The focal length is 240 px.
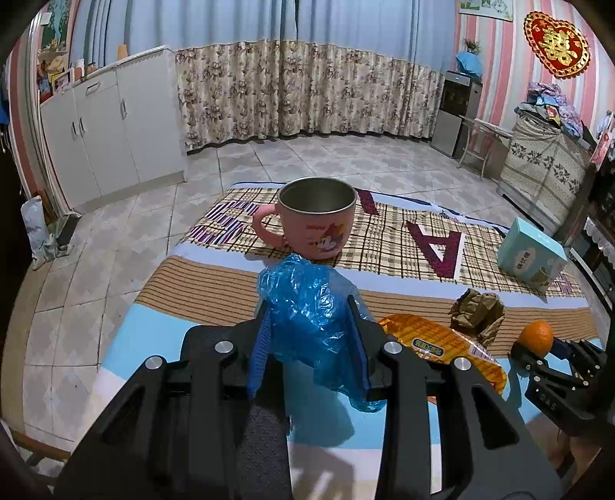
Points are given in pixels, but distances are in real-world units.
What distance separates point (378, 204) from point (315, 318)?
0.287 m

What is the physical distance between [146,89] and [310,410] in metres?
1.557

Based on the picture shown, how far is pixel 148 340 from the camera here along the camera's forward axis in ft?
0.541

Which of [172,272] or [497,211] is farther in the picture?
[497,211]

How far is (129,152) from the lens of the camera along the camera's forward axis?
1.093 m

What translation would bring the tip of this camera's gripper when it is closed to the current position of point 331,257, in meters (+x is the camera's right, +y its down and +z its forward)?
(0.028, -0.020, 0.133)

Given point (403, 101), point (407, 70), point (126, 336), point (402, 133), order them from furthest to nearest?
point (402, 133) → point (403, 101) → point (407, 70) → point (126, 336)

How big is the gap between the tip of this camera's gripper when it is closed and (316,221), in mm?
98

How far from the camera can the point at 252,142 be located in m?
1.997

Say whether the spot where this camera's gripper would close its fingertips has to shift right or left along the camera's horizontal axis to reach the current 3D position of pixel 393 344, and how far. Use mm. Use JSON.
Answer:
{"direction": "right", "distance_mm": 30}

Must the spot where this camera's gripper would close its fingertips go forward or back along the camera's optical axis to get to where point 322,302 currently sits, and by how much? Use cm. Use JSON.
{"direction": "back", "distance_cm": 2.2}

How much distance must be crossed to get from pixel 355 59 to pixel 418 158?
1155 mm

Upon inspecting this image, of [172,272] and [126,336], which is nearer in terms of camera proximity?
[126,336]

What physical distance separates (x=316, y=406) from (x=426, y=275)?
184 millimetres

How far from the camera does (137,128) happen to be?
40.39 inches

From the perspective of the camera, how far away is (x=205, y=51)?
1.288 metres

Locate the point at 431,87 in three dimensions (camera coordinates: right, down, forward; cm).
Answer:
(145.1, -184.1, 204.5)

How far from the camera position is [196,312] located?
197 mm

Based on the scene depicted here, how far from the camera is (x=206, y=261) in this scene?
246 millimetres

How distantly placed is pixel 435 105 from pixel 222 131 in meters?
2.415

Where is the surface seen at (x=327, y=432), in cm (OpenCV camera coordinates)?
(1.4, 13.3, 12.9)

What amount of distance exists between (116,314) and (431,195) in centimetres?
184.3

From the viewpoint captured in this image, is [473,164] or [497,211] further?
[473,164]

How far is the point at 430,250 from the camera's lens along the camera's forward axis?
28.2cm

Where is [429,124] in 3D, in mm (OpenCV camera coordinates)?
(1503, -1478, 2375)

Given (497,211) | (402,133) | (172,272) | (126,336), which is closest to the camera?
(126,336)

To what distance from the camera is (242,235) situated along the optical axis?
0.282 meters
